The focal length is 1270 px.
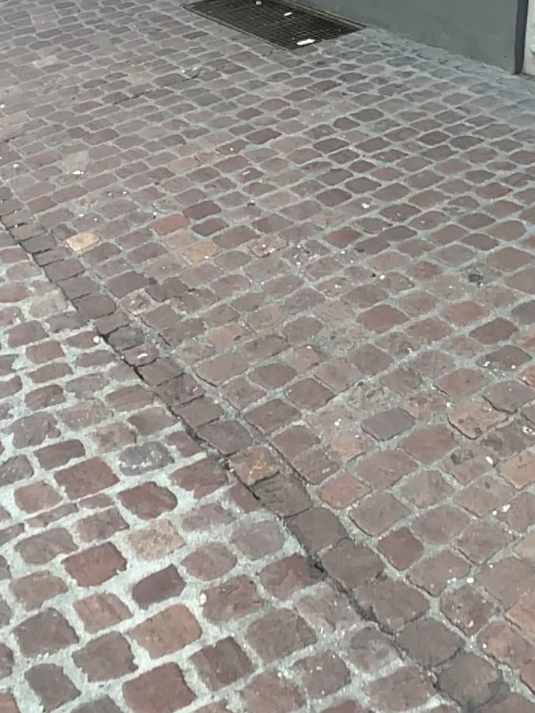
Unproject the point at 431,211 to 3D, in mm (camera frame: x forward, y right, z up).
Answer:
(3356, 437, 384)

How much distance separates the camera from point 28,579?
91.2 inches

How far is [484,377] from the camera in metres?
2.70

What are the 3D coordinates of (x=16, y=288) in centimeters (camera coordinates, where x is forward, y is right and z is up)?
(329, -65, 18)

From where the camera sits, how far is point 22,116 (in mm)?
4342

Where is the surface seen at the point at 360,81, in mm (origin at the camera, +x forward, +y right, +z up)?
(4247, 318, 935)

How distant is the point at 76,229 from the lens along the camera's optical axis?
11.7 feet

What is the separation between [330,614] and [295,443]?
494 millimetres

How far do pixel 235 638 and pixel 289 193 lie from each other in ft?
5.52

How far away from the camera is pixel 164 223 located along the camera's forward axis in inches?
139

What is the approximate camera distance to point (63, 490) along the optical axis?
254cm

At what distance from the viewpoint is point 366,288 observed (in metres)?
3.08

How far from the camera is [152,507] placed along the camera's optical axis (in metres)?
2.48

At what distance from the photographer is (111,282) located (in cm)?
327
